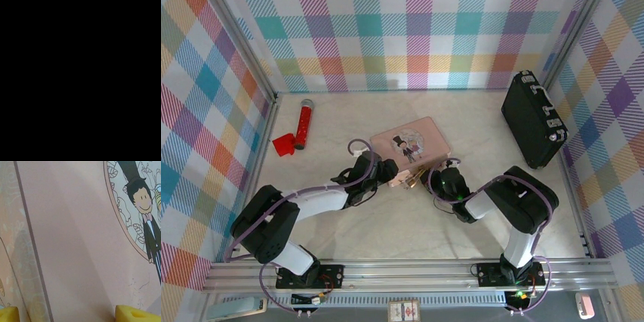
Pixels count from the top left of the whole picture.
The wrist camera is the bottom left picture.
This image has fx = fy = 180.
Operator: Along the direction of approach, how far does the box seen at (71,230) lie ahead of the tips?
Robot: Still 1.7 centimeters.
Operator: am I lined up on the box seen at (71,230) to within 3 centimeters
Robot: no
